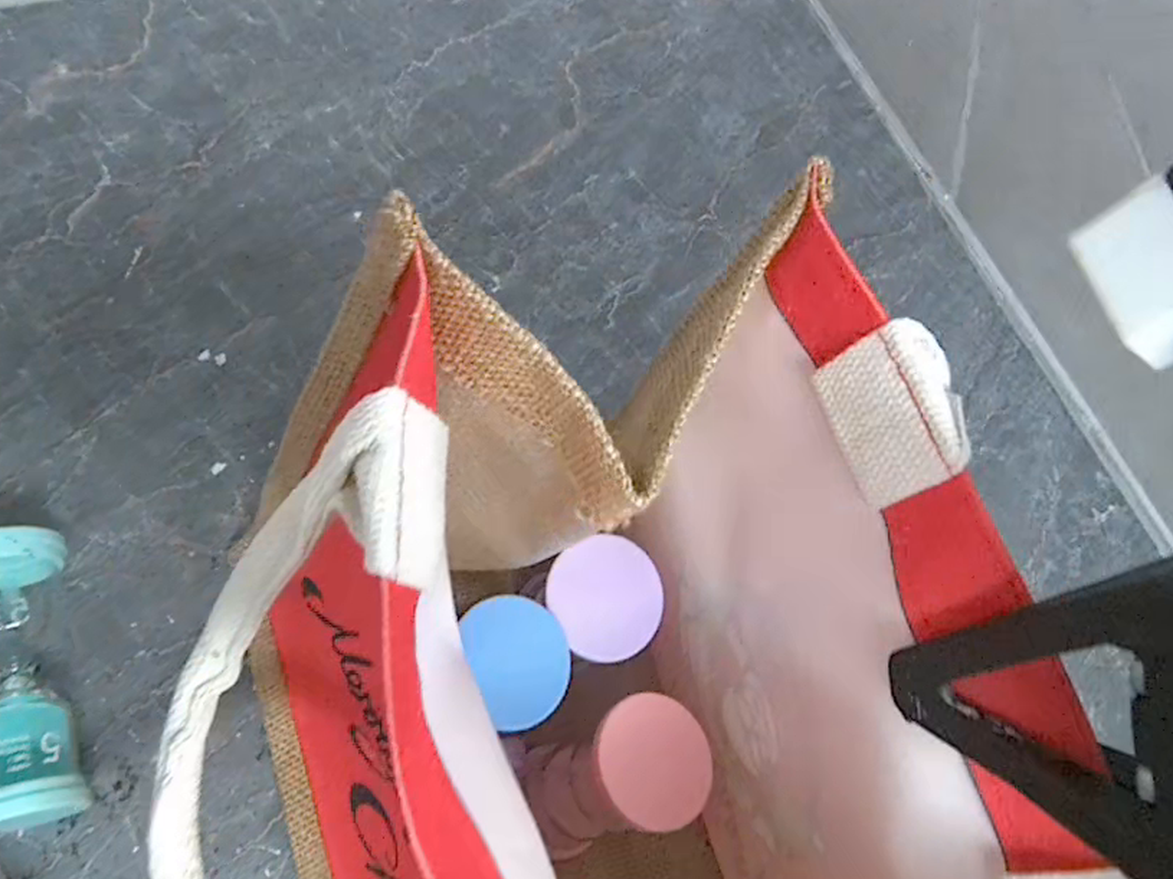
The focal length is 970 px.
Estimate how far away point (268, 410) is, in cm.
45.6
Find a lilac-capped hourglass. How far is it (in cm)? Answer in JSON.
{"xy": [603, 599], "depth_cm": 33.6}
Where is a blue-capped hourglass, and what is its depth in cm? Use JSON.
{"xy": [513, 661], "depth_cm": 31.9}
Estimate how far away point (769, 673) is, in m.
0.31
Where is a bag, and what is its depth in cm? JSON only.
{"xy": [800, 563], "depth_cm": 28.6}
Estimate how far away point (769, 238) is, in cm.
26.4
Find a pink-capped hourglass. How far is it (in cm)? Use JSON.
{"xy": [654, 761], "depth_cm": 33.3}
